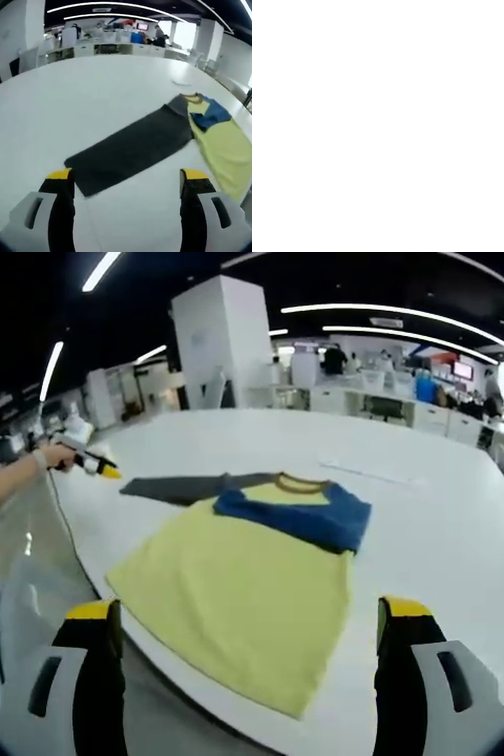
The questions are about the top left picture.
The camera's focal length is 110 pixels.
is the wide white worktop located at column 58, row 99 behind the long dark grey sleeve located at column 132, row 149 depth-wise yes
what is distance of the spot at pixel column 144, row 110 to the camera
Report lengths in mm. 327 mm
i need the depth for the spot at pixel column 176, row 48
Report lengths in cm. 310.1 cm
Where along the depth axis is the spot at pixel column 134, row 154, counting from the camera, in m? 0.223 m
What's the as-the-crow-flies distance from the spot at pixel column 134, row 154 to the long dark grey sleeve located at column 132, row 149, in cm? 1.2 cm
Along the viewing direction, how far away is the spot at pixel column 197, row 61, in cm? 186.1 cm
